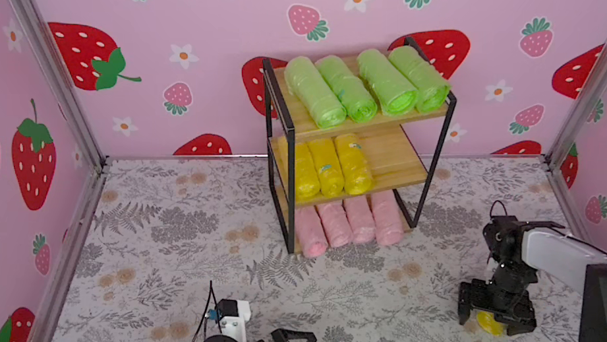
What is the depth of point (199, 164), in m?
1.231
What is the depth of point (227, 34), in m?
1.005
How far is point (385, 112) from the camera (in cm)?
81.1
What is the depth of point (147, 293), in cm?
99.3
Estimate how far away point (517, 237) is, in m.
0.732
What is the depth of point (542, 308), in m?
0.973
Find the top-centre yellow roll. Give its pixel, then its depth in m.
(331, 175), 0.902 m
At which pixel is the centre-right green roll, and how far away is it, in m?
(431, 92), 0.803 m
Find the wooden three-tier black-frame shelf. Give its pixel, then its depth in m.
(404, 146), 1.029 m
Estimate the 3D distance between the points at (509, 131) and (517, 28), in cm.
28.3
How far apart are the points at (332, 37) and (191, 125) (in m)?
0.403
